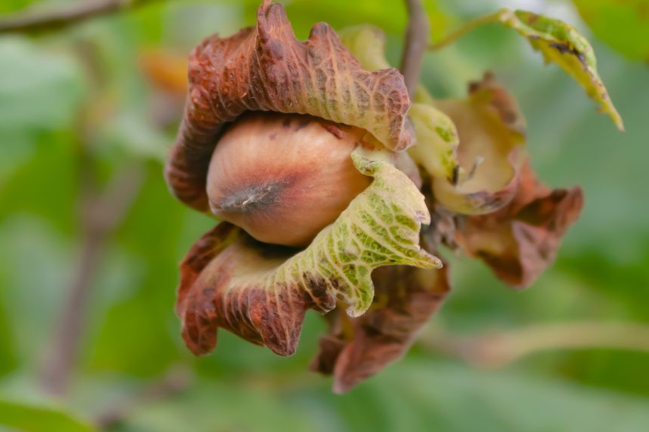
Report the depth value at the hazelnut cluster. Around 16.3 cm.
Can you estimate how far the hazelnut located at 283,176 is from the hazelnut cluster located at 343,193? Around 0.7 cm.
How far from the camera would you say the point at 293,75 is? Around 16.1 cm.
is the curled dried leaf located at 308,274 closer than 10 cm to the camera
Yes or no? No.
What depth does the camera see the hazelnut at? Around 16.2 cm.
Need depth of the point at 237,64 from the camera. Around 16.3 cm.
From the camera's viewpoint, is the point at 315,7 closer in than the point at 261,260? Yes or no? No.
